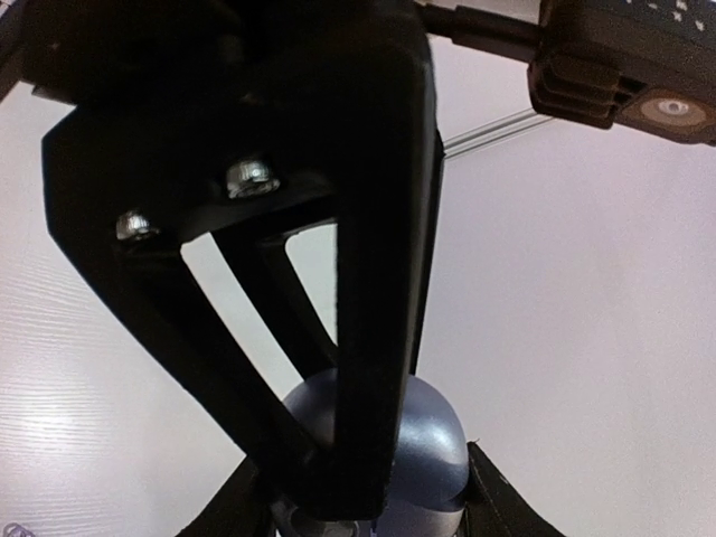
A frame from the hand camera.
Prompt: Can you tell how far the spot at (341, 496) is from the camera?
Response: The camera is 6.1 centimeters from the spot at (341, 496).

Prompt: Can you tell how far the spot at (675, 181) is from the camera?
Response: The camera is 49.7 centimeters from the spot at (675, 181).

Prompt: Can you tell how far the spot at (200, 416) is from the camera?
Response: The camera is 40.2 centimeters from the spot at (200, 416).

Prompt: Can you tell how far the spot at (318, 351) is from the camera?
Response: The camera is 10.0 centimeters from the spot at (318, 351).

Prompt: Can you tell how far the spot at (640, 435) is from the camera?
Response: The camera is 44.6 centimeters from the spot at (640, 435).

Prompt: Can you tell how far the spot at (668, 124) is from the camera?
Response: The camera is 6.7 centimeters from the spot at (668, 124).

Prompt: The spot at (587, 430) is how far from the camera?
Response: About 49.6 centimeters.

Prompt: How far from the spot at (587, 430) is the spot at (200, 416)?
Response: Looks like 56.6 centimeters.

